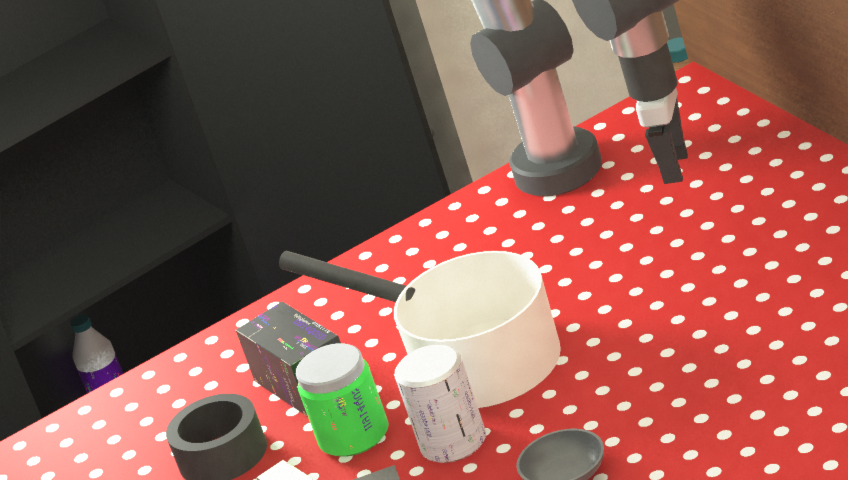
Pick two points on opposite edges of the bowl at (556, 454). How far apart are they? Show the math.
Physical span ≈ 8.9 cm
Edges: (520, 454), (603, 454)
Span in pixels = 603 − 520 = 83 px
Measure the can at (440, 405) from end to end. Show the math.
Physical span ≈ 12.6 cm
Edges: (421, 348), (458, 459)
Span in pixels = √((458 − 421)² + (459 − 348)²) = 117 px
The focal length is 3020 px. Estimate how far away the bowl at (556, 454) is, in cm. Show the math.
Depth = focal length × physical span / span in pixels = 3020 × 8.9 / 83 = 323.8 cm
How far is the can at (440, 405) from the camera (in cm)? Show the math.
Depth = focal length × physical span / span in pixels = 3020 × 12.6 / 117 = 325.2 cm
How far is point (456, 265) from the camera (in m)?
3.43
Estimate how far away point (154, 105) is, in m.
4.61
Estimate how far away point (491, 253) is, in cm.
341.4
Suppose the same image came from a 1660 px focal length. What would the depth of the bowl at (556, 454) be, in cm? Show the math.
Depth = focal length × physical span / span in pixels = 1660 × 8.9 / 83 = 178.0 cm
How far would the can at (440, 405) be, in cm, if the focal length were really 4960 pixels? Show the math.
Depth = focal length × physical span / span in pixels = 4960 × 12.6 / 117 = 534.2 cm
